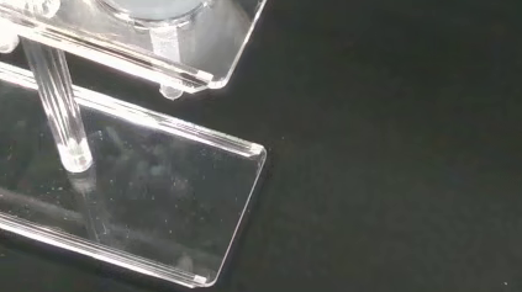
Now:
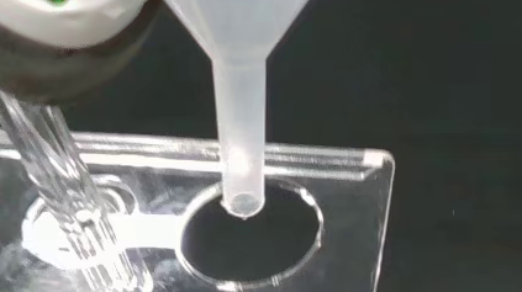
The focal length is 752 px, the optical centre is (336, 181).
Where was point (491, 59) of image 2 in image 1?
out of view
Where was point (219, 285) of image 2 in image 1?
[115, 14]
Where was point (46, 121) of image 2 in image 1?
out of view
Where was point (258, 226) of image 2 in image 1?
out of view
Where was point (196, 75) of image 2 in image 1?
out of view
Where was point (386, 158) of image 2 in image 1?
out of view
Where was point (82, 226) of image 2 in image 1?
out of view
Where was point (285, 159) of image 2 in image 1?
out of view
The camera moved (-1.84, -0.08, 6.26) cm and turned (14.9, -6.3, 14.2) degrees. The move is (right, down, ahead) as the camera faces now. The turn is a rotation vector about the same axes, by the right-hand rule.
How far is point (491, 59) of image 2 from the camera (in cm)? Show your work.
Match in image 1: out of view, so can't triangulate
Depth ≈ 59.9 cm
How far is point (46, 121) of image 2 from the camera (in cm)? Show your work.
Match in image 1: out of view, so can't triangulate
Depth ≈ 22.5 cm
